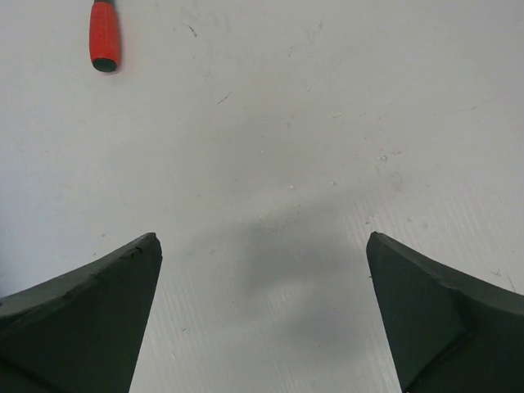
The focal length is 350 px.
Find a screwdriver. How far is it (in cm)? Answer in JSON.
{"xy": [105, 33], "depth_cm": 28.7}
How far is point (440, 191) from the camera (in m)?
0.24
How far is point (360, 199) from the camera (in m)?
0.25
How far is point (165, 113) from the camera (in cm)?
28.8
